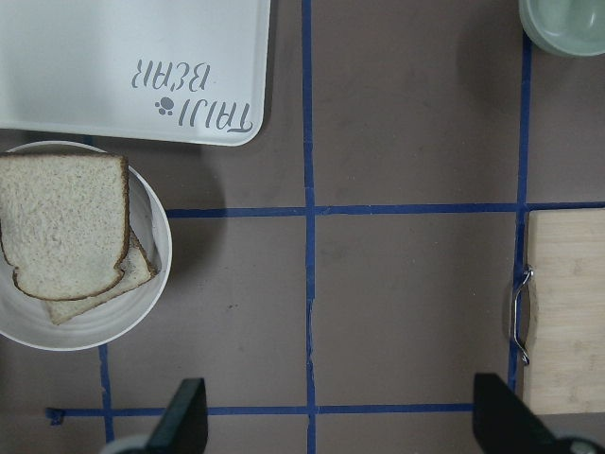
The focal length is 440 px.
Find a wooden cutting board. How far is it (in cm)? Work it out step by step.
Location: (563, 374)
Edge pixels: (563, 210), (563, 412)
Apparent span = 412 - 210 = 202 px
True span: about 23.6 cm
Distance = focal length * true span / apparent span = 440 * 23.6 / 202 = 51.4 cm
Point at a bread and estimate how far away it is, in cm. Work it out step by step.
Location: (63, 203)
Edge pixels: (64, 153), (64, 299)
Apparent span = 299 - 153 = 146 px
True span: about 14.0 cm
Distance = focal length * true span / apparent span = 440 * 14.0 / 146 = 42.2 cm
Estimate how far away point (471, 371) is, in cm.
51.7
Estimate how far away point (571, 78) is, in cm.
47.2
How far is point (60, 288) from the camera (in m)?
0.419
